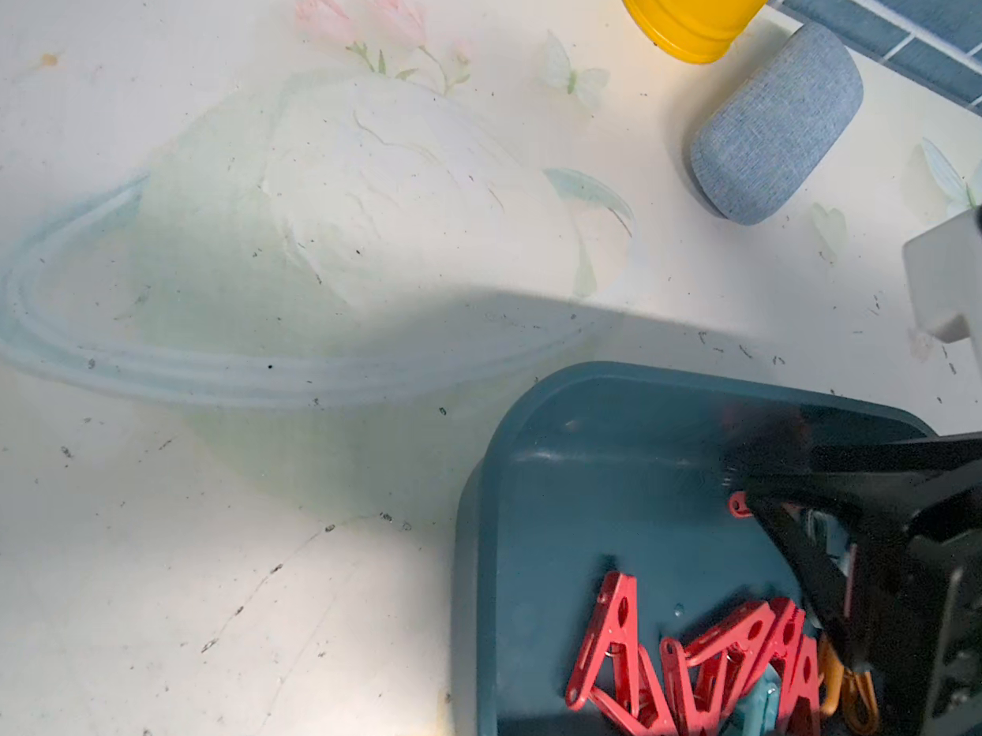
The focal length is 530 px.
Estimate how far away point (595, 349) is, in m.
0.262
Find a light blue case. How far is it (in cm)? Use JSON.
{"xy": [766, 139], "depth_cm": 28.6}
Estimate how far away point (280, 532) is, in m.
0.195
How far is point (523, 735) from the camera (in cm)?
21.2
